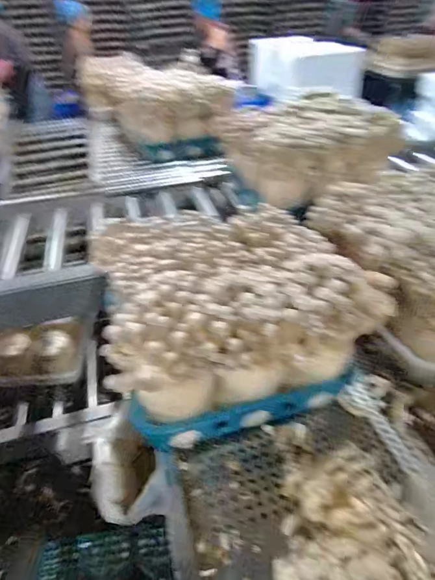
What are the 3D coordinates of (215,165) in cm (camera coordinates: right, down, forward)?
(-0.8, -59.7, 183.7)

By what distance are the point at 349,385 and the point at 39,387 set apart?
48.01 inches

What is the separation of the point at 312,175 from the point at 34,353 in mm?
1237

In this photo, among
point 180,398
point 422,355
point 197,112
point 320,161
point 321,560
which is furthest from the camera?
point 197,112

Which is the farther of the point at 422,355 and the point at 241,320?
the point at 422,355

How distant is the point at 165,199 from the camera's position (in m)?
1.479

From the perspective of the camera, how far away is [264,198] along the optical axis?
4.041 ft

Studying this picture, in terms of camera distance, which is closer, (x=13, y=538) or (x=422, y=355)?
(x=422, y=355)

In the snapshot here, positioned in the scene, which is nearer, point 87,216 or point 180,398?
point 180,398

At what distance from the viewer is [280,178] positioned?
1195 millimetres

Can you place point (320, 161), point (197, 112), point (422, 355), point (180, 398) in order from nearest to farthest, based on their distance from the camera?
point (180, 398)
point (422, 355)
point (320, 161)
point (197, 112)

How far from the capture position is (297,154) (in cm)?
114.5

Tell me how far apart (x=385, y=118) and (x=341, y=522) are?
42.95 inches

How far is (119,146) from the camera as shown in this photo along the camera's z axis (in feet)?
6.760

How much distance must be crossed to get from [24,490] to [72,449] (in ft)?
1.318

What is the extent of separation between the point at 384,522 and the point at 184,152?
1.796m

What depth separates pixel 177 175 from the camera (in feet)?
6.096

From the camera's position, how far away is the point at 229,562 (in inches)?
22.96

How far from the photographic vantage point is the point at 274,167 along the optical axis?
1.183m

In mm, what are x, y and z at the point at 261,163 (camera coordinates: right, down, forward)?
(135, -390, 1183)

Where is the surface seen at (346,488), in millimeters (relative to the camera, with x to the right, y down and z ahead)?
(188, 290, 558)

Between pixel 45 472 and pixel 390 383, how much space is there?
1.395 meters

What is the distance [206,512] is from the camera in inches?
25.07
